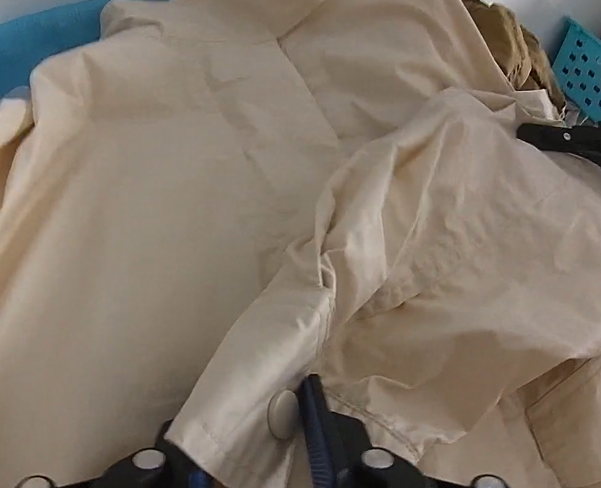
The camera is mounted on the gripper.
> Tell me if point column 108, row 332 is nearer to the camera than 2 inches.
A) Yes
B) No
B
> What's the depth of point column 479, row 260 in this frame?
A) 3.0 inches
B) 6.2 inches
B
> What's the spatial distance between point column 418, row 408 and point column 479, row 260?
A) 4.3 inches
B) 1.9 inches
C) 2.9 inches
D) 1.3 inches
C
